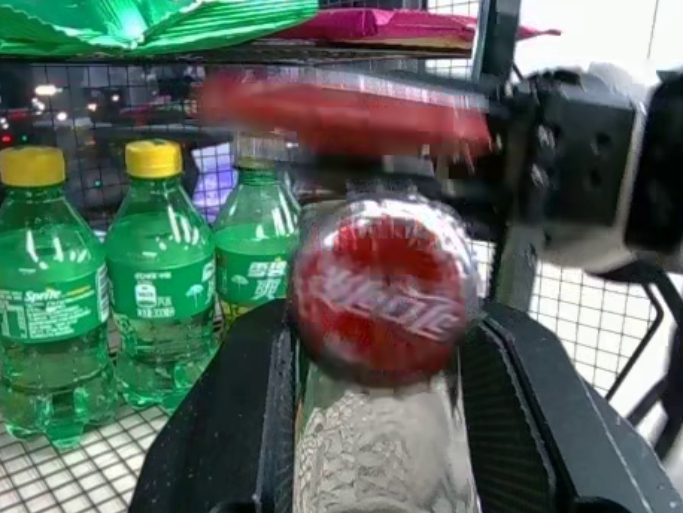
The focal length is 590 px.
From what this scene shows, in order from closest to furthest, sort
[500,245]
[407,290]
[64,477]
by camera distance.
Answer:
1. [407,290]
2. [500,245]
3. [64,477]

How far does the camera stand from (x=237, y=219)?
35.4cm

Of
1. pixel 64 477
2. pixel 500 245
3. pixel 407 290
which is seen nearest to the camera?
pixel 407 290

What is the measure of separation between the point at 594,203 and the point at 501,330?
0.073 metres

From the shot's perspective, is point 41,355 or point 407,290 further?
point 41,355

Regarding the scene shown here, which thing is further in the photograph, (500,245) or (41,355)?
(41,355)

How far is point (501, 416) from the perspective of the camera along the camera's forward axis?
7.1 cm

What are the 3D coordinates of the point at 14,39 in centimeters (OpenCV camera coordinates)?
(-8.9, -5.9, 16.0)

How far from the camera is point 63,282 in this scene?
29.0cm

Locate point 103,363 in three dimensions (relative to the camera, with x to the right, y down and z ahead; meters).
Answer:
(-0.134, 0.060, 0.328)

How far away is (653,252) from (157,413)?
0.991 ft

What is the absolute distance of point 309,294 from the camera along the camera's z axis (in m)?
0.081

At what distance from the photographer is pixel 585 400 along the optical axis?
67 mm

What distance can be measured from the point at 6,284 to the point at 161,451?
0.261m

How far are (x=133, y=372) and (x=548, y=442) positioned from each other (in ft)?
1.054

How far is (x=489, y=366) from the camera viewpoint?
7.7cm

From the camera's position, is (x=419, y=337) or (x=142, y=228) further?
(x=142, y=228)

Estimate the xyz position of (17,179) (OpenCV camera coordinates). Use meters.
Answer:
(-0.157, -0.037, 0.282)

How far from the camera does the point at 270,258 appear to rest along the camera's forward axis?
0.354 metres

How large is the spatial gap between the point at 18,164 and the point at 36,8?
0.136 m

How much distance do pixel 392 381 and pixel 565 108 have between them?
0.083 metres

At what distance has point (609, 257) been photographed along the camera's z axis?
0.153 meters

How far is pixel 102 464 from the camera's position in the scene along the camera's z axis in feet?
1.010
